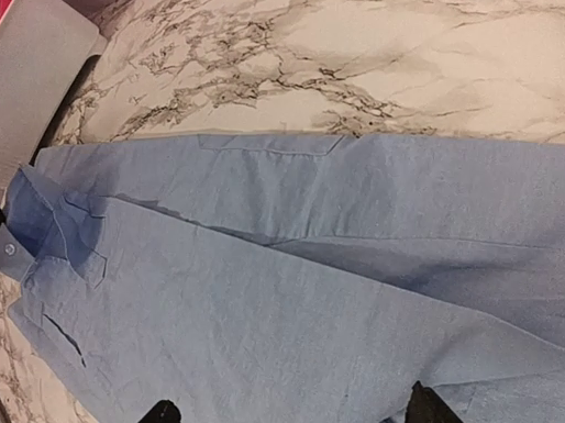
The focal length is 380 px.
<question>What is the depth value of the surface at 489,14 in cm? Round it.</question>
<answer>I'd say 20 cm.</answer>
<question>Tell me how far into the scene the surface at 466,175 sits, measured from the camera. Measure in cm. Round it.</question>
<answer>18 cm or so.</answer>
<question>What is the depth value of the surface at 202,378 in cm? Round it.</question>
<answer>The camera is 22 cm from the surface at 202,378.</answer>
<question>Does the surface at 251,320 appear deeper in the image than the surface at 542,340? Reply YES or NO.</question>
<answer>YES.</answer>
<question>How distant is the surface at 103,305 from the surface at 336,198 in cm? Round it.</question>
<answer>23 cm or so.</answer>
